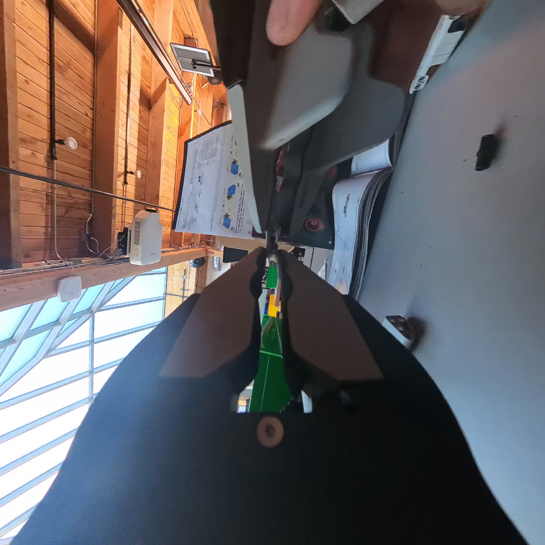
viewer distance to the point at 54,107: 2.473 metres
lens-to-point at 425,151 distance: 0.171 metres
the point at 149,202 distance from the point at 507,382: 5.257 metres
